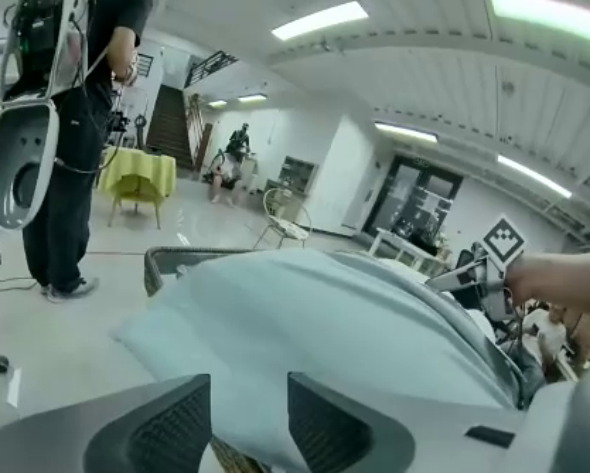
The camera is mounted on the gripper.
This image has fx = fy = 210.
Input: Determine the distance from point <364, 214> to point <269, 118>.
[1] 0.74 m [2] 3.55 m [3] 1.25 m [4] 2.11 m
Output: 2
Input: Given point <204, 147> and point <375, 91>, return the one closer to the camera.
[1] point <204, 147> [2] point <375, 91>
Output: 2
Input: Give me the range from the camera to point <364, 214>.
[1] 11.47 m [2] 5.99 m
Output: 2
Input: Find the depth of point <146, 244>.
[1] 0.29 m [2] 0.88 m [3] 1.53 m [4] 0.50 m
Output: 3
Input: Find the distance between point <176, 210> and the camera.
[1] 8.75 m [2] 2.59 m [3] 5.83 m [4] 3.88 m
Output: 2
Input: How far is point <195, 303> away from point <204, 147>?
[1] 3.00 m [2] 5.99 m
Output: 2
Input: distance camera point <269, 118>
[1] 1.20 m [2] 3.21 m [3] 5.24 m [4] 1.96 m
Output: 3
